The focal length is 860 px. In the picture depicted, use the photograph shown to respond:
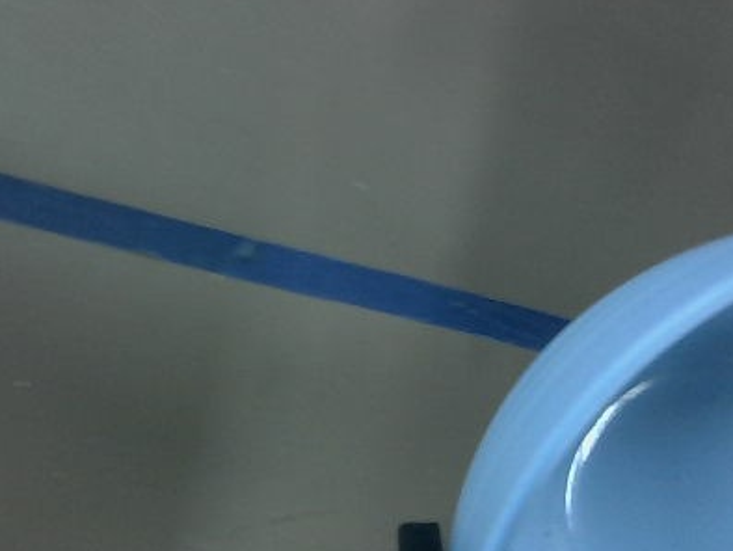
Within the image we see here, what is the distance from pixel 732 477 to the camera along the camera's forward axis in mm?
193

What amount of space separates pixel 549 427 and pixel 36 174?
128 mm

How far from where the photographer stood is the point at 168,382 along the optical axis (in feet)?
0.70

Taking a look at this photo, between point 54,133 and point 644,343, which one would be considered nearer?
point 644,343

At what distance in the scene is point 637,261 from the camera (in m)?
0.23

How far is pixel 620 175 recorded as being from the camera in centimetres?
21.9

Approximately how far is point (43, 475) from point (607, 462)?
0.14 meters

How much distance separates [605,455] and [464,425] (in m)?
0.04

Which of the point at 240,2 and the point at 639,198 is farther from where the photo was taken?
the point at 639,198

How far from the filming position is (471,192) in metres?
0.21

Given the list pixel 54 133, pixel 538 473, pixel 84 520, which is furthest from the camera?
pixel 84 520

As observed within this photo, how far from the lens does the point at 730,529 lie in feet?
0.63

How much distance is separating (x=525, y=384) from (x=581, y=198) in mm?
75

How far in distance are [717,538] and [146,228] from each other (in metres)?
0.15

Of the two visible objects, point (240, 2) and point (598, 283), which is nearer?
point (240, 2)

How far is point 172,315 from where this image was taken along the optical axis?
20.8cm

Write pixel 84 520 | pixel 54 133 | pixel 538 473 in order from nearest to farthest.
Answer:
pixel 538 473 → pixel 54 133 → pixel 84 520

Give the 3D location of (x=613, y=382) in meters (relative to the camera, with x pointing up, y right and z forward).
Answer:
(-0.017, 0.039, 0.136)

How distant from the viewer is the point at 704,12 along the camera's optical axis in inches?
8.36

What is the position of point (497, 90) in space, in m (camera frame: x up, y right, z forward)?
(0.044, 0.032, 0.209)

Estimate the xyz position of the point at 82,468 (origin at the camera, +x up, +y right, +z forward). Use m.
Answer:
(-0.048, -0.071, 0.214)

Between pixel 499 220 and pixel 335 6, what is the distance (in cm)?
6.5

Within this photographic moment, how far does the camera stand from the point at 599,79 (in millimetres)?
212
